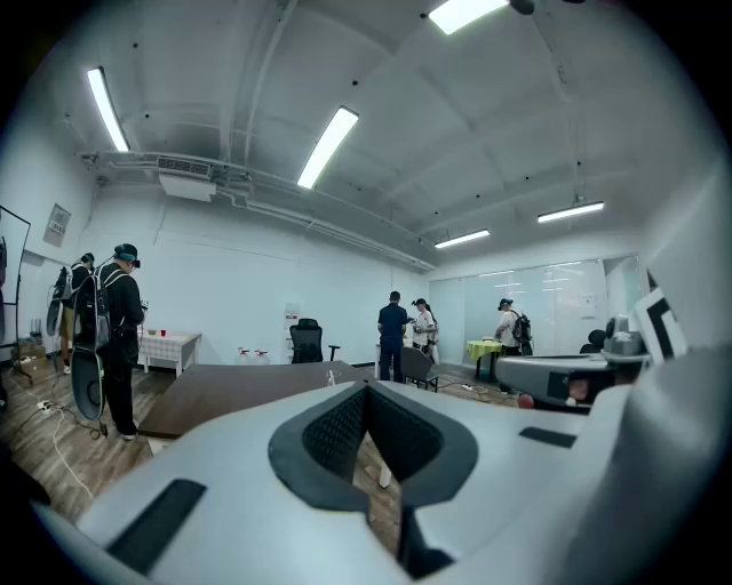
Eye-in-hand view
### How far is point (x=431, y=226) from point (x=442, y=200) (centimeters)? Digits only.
77

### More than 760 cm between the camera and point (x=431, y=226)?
no

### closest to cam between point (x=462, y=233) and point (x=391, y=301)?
point (x=391, y=301)

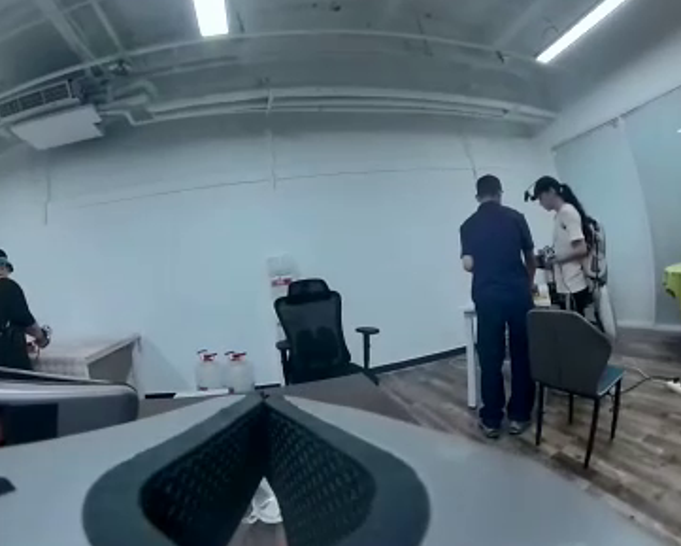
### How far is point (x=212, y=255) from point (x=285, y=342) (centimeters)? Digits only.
143

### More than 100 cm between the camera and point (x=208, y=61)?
yes

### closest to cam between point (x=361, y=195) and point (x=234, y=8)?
point (x=234, y=8)

